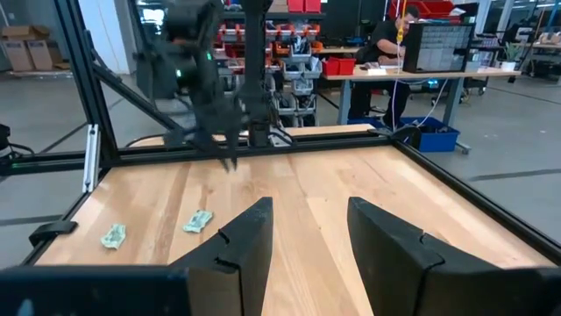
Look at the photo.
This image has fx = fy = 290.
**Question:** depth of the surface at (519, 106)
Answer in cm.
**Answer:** It's roughly 428.9 cm from the lens.

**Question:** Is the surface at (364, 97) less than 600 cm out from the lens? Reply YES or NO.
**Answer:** YES

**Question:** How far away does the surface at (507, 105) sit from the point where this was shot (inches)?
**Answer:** I'd say 169.0 in.

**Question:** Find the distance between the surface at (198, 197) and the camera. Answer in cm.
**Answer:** Looks like 54.7 cm.

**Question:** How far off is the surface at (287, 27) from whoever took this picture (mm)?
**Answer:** It's roughly 2157 mm from the lens.

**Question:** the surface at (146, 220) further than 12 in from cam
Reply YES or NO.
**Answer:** YES

